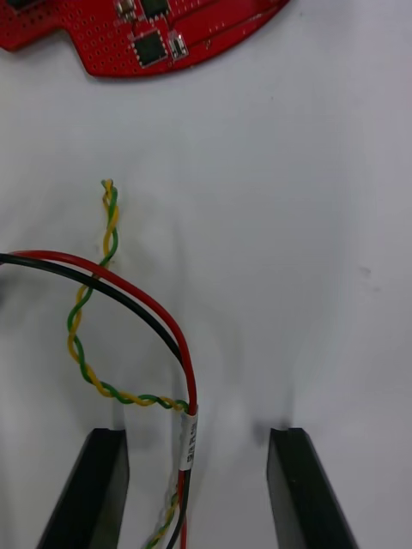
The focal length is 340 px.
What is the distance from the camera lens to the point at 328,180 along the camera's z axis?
86 mm

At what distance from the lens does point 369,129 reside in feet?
0.27

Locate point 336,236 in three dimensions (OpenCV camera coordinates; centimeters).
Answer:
(3.7, -1.0, 9.0)

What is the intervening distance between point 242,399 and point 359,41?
99mm

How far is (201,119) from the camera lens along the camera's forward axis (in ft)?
0.27

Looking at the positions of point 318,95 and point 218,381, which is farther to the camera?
point 218,381

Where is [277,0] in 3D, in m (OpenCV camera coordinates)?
(0.017, -0.060, 0.073)

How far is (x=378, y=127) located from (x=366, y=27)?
22mm

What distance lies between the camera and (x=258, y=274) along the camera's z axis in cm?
9.2

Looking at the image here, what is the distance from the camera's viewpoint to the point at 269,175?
0.09 m

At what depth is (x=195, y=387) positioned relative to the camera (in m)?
0.10

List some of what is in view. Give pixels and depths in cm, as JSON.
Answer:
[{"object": "board", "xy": [146, 34], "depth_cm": 7.3}]

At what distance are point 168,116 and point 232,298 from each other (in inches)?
1.94

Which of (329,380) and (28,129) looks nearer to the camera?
(28,129)

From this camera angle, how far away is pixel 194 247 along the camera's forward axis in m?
0.09

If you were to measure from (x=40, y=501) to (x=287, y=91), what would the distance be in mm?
147

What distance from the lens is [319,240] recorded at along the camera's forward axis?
90 millimetres
